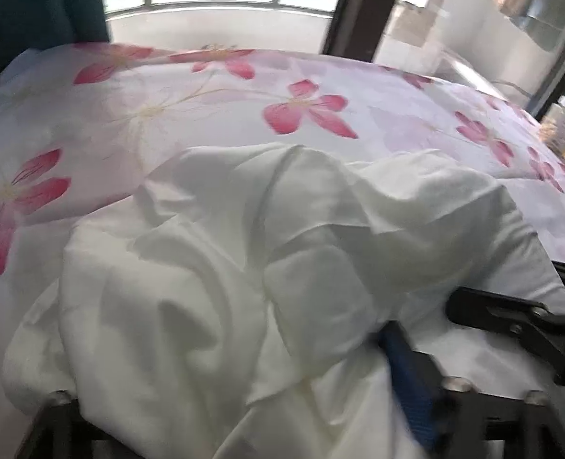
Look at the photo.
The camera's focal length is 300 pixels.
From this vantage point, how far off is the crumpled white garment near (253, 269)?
approximately 0.104 meters
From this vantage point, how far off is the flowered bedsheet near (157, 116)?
approximately 0.207 meters
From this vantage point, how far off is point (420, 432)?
approximately 0.069 meters
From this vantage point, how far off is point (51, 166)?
approximately 0.158 meters
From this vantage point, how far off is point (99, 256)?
approximately 0.094 meters
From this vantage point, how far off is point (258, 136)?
approximately 0.211 meters
